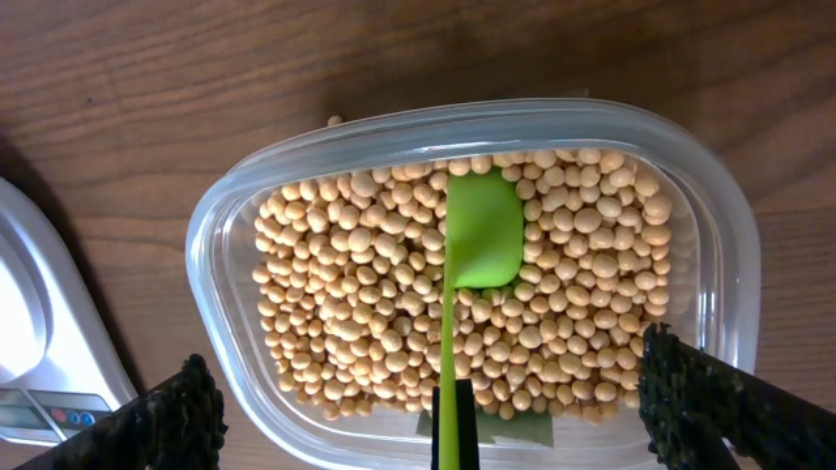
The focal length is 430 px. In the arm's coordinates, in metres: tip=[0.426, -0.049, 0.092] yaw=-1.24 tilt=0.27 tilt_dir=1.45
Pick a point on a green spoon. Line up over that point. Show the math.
Green spoon: pixel (483, 256)
Spot straight below the gripper: (451, 291)
Gap right in the picture ≈ 0.009 m
Gap up in the picture ≈ 0.015 m
Picture right, in the arm's axes = (cos(yaw), sin(yaw)) = (cos(-1.24), sin(-1.24)) = (0.325, -0.946)
Picture up, in the arm's axes = (-sin(yaw), cos(yaw)) = (0.946, 0.325)
Move = gap right × picture right + gap up × picture up = 0.009 × (0.325, -0.946) + 0.015 × (0.946, 0.325) = (0.017, -0.004) m
Target = tip + move = (0.426, -0.049) + (0.017, -0.004) = (0.443, -0.053) m
Distance to move = √(0.017² + (-0.004)²) = 0.017 m
Already lined up (within 0.02 m)? 0.017 < 0.02, so yes
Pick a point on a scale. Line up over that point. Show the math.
Scale: pixel (65, 383)
Spot straight below the gripper: (451, 291)
Gap right in the picture ≈ -0.253 m
Gap up in the picture ≈ -0.113 m
Picture right, in the arm's axes = (cos(yaw), sin(yaw)) = (cos(-1.24), sin(-1.24)) = (0.325, -0.946)
Picture up, in the arm's axes = (-sin(yaw), cos(yaw)) = (0.946, 0.325)
Move = gap right × picture right + gap up × picture up = -0.253 × (0.325, -0.946) + (-0.113) × (0.946, 0.325) = (-0.189, 0.203) m
Target = tip + move = (0.426, -0.049) + (-0.189, 0.203) = (0.237, 0.154) m
Distance to move = √((-0.189)² + 0.203²) = 0.277 m
Already lined up (within 0.02 m)? 0.277 ≥ 0.02, so no
